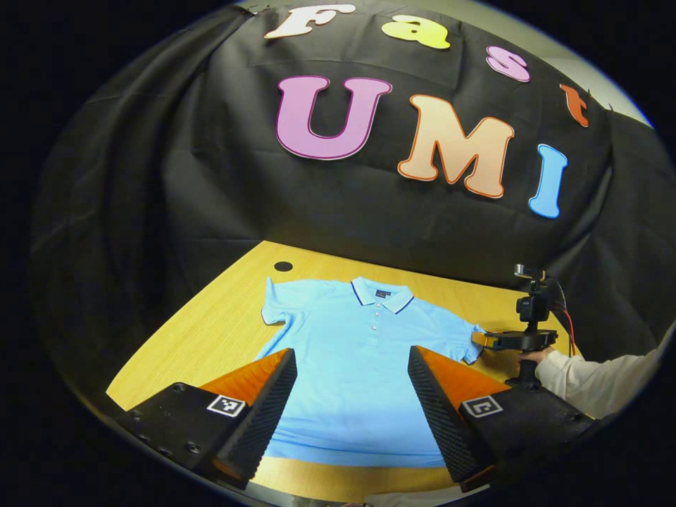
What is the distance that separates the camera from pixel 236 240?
71.5cm

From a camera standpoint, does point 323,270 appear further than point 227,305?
Yes

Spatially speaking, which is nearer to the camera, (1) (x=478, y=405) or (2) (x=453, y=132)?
(1) (x=478, y=405)

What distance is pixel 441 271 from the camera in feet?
2.15

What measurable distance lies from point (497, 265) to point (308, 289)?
59.4 cm

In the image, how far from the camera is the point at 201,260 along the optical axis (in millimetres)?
740

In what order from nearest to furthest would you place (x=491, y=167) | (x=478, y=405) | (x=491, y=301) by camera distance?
(x=478, y=405) → (x=491, y=167) → (x=491, y=301)

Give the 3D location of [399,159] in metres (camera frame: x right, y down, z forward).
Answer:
(0.155, -0.278, 0.522)

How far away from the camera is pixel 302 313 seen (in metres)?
0.45

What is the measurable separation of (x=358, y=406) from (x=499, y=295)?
1.998ft

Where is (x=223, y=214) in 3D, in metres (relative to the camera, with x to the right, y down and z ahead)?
(-0.383, -0.148, 0.673)

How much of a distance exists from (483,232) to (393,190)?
1.005 feet

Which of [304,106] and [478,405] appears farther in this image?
[304,106]

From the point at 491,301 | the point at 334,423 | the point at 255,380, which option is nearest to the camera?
the point at 255,380

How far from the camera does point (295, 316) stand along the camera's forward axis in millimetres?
443

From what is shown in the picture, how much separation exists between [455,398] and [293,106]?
72.3 centimetres

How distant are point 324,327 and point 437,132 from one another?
23.60 inches

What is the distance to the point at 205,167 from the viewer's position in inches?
23.73

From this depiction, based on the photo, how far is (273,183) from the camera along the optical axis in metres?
0.62

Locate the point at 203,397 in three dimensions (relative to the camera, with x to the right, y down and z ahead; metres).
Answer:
(-0.062, 0.071, 0.066)

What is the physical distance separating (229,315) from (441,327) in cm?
46.3

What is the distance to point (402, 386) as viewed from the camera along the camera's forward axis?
301mm

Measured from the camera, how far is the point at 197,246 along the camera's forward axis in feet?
2.34
